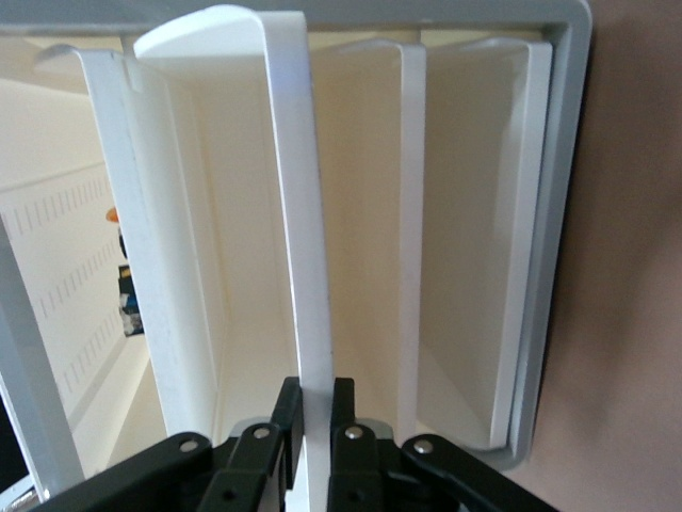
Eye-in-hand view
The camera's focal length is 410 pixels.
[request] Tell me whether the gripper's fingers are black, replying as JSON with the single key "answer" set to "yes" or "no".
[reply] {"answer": "yes"}
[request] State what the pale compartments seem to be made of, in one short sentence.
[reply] They seem to be made of smooth plastic.
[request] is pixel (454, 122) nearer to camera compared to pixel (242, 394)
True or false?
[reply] True.
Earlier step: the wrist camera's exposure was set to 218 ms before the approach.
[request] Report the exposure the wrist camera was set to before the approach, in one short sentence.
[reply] The wrist camera's exposure was set to 218 ms.
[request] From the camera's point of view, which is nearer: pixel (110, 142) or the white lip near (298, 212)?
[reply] white lip near (298, 212)
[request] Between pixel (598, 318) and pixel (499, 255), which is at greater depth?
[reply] pixel (499, 255)
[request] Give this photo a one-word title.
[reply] Compartments
